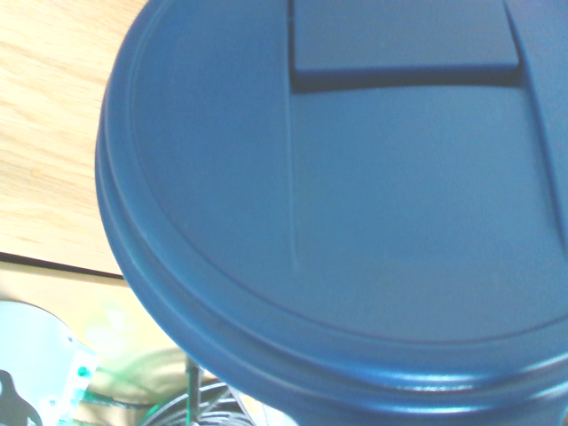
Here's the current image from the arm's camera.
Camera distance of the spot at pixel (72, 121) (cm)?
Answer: 32.8
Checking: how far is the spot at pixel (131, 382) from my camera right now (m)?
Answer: 0.460
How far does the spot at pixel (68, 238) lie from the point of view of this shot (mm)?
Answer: 369
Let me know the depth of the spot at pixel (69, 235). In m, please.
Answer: 0.368
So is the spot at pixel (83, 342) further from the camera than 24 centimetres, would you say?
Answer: yes
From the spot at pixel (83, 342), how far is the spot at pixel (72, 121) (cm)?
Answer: 19.0
